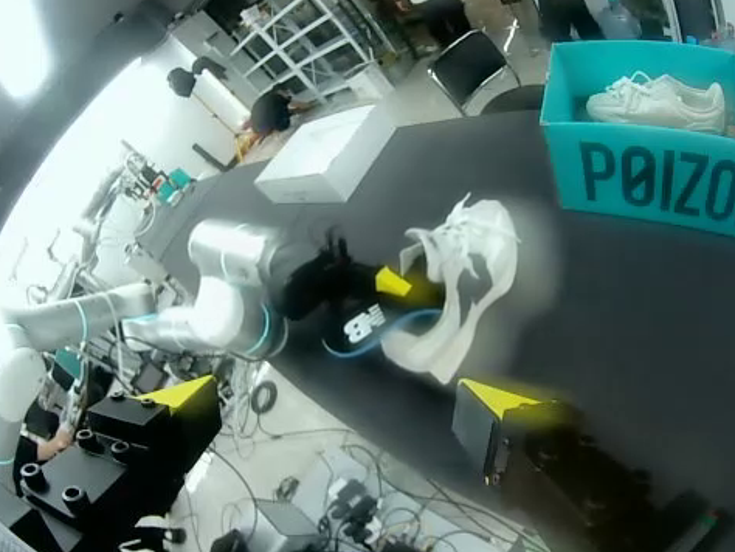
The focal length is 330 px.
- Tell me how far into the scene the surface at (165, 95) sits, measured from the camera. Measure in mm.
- approx. 3649 millimeters
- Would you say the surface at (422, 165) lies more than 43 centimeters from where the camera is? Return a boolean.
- true
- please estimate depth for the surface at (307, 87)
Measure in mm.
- approx. 4267 millimeters
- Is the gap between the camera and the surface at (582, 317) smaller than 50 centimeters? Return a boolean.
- true
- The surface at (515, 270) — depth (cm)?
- approx. 43.7 centimeters
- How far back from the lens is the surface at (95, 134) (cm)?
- approx. 291.2 centimeters
